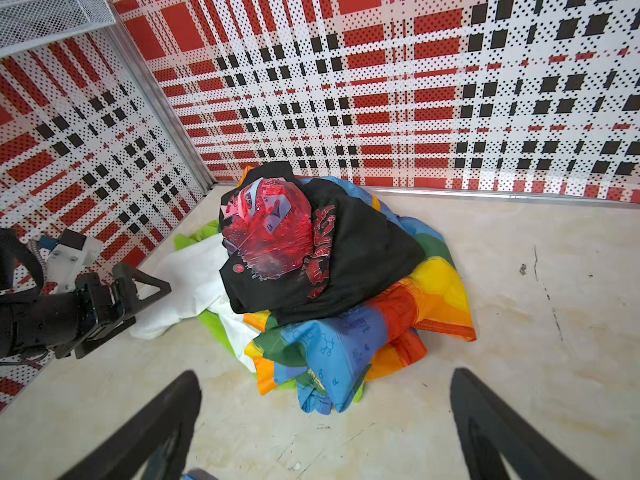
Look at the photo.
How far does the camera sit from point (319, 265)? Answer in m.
around 0.298 meters
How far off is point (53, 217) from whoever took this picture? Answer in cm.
around 54.2 centimeters
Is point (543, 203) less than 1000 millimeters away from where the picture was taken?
yes
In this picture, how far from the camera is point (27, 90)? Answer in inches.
around 19.2 inches
